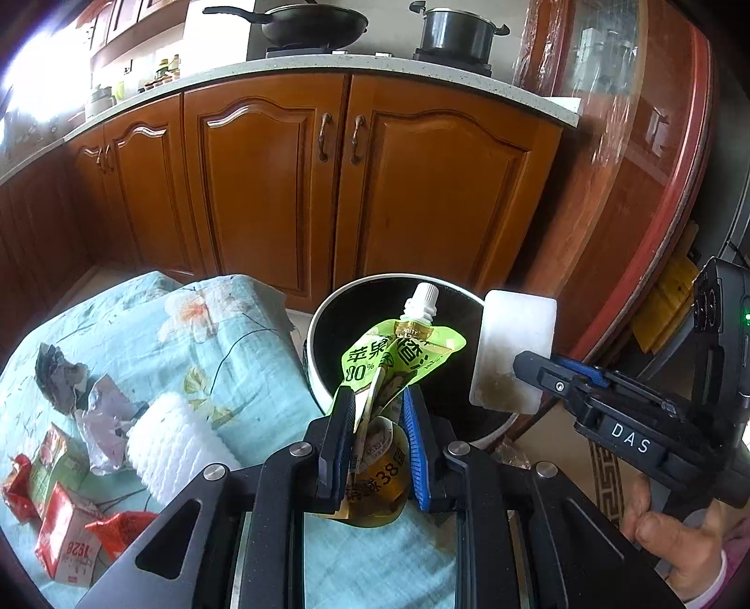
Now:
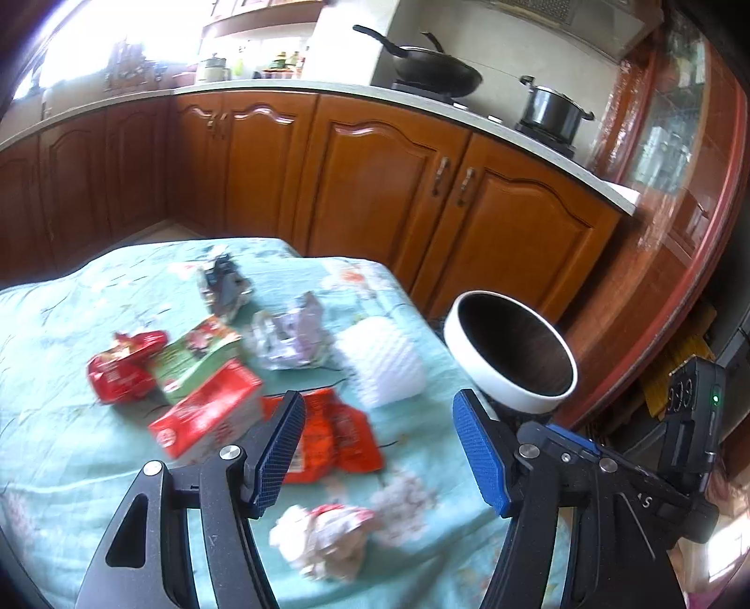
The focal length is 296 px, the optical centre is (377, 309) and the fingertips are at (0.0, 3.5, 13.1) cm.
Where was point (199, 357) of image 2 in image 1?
[49, 475]
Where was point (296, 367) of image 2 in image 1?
[118, 471]
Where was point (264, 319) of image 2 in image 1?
[81, 420]
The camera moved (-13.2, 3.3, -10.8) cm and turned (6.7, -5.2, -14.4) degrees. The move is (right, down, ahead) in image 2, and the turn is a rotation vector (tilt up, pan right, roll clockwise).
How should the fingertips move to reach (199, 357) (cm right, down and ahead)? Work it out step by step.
Match in image 1: (49, 475)
Lens distortion: too large to triangulate
Depth ~ 18.7 cm
Right of the camera ~ -13.1 cm
Down from the camera ~ 3.6 cm
From the fingertips = (right, down, depth) - fingertips = (-13.1, 3.6, 18.7) - (0.0, 3.5, 13.1) = (-13.1, 0.1, 5.6) cm
Would closing now pinch that exact spot? no
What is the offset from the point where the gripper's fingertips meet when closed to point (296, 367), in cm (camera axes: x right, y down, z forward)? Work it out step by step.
Match in image 1: (118, 471)
Lens distortion: too large to triangulate
Depth ~ 24.1 cm
Right of the camera ~ -6.9 cm
Down from the camera ~ 5.0 cm
From the fingertips = (right, down, depth) - fingertips = (-6.9, 5.0, 24.1) - (0.0, 3.5, 13.1) = (-6.9, 1.5, 11.0) cm
Would closing now pinch that exact spot? no
